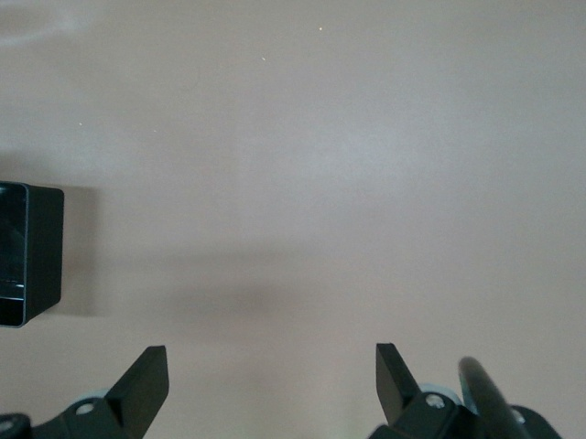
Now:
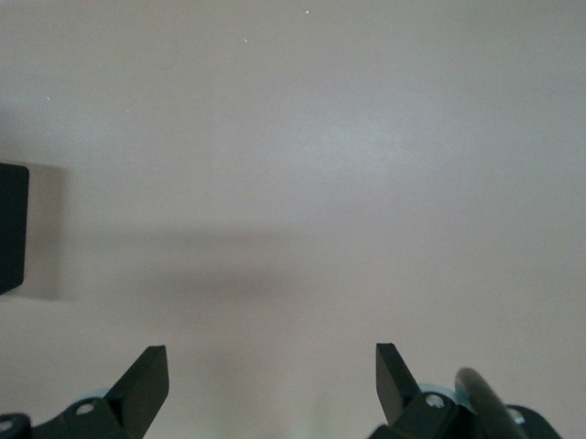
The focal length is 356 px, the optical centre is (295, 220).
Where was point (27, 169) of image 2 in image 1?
[61, 192]
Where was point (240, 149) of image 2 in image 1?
[263, 161]
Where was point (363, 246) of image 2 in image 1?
[386, 248]
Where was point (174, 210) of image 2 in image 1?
[202, 223]
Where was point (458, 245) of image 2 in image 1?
[479, 242]
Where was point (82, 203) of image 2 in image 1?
[114, 221]
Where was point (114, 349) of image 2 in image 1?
hidden
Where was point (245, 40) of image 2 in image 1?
[263, 58]
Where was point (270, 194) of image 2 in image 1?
[294, 203]
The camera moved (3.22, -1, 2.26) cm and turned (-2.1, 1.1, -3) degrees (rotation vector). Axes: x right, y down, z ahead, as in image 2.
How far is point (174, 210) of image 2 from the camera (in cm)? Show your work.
Match in image 1: (202, 223)
Lens distortion: small
Without the rotation = (202, 223) rotated by (2.1, -1.1, 3) degrees = (195, 205)
Parallax in x = 195 − 174 = 21 px
Pixels from centre = 195 − 295 = -100 px
Depth = (focal length × move right − pixels from centre × move ahead) ÷ parallax = (356 × 3.22 − (-100) × 2.26) ÷ 21 = (1146.32 − (-226)) ÷ 21 = 1372.32 ÷ 21 = 65.3 cm
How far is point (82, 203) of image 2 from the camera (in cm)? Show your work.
Match in image 1: (114, 221)
Lens distortion: small
Without the rotation = (114, 221) rotated by (2.1, -1.1, 3) degrees = (106, 198)
Parallax in x = 106 − 82 = 24 px
Pixels from centre = 106 − 295 = -189 px
Depth = (focal length × move right − pixels from centre × move ahead) ÷ parallax = (356 × 3.22 − (-189) × 2.26) ÷ 24 = (1146.32 − (-427.14)) ÷ 24 = 1573.46 ÷ 24 = 65.6 cm
